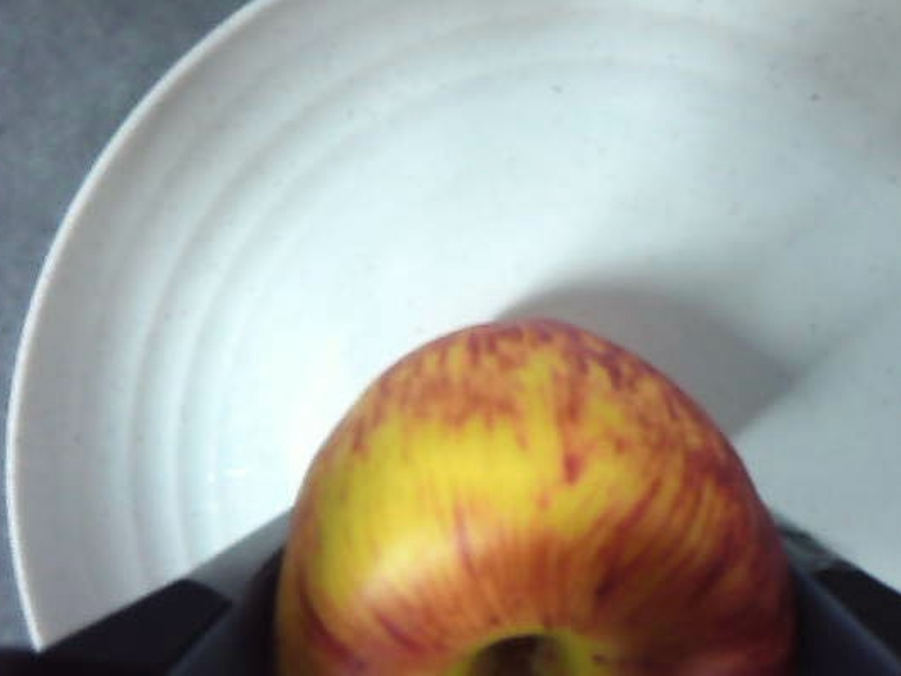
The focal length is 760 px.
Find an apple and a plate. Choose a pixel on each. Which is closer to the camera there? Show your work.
Apple: at (529, 526), depth ≈ 7.7 cm
Plate: at (774, 173), depth ≈ 13.1 cm
Comparison: 7.7 < 13.1
Closer: apple
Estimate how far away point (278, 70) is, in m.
0.13
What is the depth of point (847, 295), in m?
0.13
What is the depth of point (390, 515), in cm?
7.9
